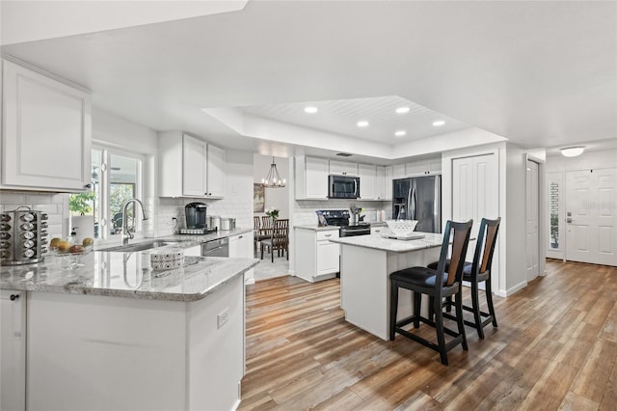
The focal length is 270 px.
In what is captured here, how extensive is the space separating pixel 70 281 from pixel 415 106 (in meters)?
3.39

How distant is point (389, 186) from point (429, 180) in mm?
1193

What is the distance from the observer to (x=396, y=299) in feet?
8.23

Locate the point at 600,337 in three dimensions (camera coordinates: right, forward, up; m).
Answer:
(2.78, 2.60, -1.25)

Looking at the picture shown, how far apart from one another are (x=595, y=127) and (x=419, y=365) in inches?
134

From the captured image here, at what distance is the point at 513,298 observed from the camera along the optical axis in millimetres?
3688

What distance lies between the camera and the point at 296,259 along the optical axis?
15.8 ft

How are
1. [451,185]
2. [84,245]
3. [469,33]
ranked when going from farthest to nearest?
[451,185]
[84,245]
[469,33]

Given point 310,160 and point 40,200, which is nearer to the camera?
point 40,200

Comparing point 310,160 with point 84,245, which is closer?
point 84,245

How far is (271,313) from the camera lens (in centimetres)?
319

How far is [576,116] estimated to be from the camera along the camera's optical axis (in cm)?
275

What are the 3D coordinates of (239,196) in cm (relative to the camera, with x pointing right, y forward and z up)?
(-113, 448, 15)

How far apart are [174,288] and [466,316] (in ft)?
10.2

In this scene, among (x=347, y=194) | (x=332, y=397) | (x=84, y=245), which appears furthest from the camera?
(x=347, y=194)

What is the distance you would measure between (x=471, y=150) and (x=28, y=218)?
4.99 meters

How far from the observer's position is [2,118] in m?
1.55

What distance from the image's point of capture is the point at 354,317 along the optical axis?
2877 millimetres

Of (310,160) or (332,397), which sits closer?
(332,397)

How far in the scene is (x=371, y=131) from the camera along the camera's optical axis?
431 cm

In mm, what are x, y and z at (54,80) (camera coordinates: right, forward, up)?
(-1667, 1791, 819)

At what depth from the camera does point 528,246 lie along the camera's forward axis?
4.48m

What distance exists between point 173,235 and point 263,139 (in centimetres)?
168
